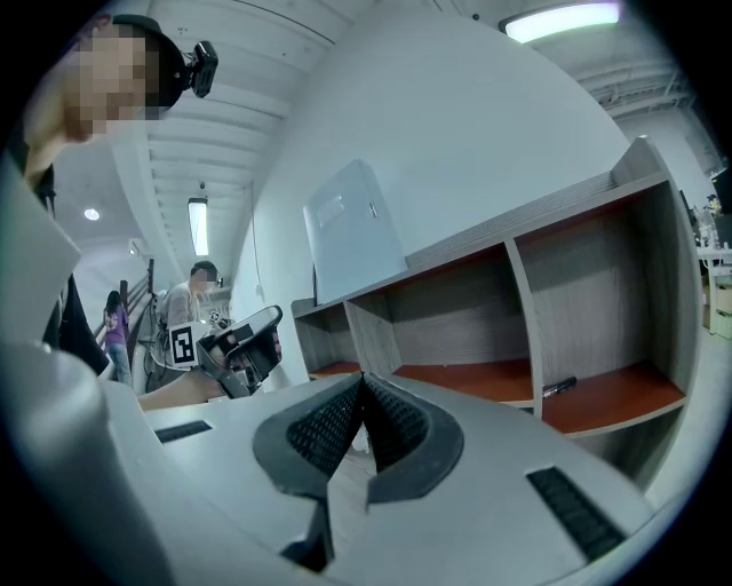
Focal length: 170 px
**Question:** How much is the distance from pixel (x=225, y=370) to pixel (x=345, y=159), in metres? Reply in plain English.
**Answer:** As the crow flies, pixel (x=225, y=370) to pixel (x=345, y=159) is 0.673 metres.

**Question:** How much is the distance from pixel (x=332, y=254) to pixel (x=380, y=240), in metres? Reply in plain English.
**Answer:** As the crow flies, pixel (x=332, y=254) to pixel (x=380, y=240) is 0.144 metres.

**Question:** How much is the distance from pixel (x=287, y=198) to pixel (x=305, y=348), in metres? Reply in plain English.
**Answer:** As the crow flies, pixel (x=287, y=198) to pixel (x=305, y=348) is 0.822 metres.

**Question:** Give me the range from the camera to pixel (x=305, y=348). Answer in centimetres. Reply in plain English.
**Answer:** In camera coordinates, pixel (x=305, y=348) has a depth of 57.6 centimetres.

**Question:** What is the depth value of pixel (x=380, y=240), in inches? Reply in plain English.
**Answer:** The estimated depth of pixel (x=380, y=240) from the camera is 14.0 inches.

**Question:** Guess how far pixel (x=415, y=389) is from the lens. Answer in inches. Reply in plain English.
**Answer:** The distance from the camera to pixel (x=415, y=389) is 3.2 inches.

